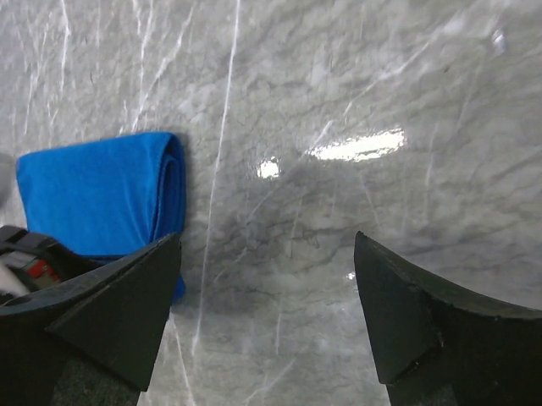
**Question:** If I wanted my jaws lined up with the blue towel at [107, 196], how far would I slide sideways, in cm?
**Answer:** 15.7 left

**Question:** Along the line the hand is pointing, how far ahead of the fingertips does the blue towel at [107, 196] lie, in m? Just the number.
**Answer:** 0.122

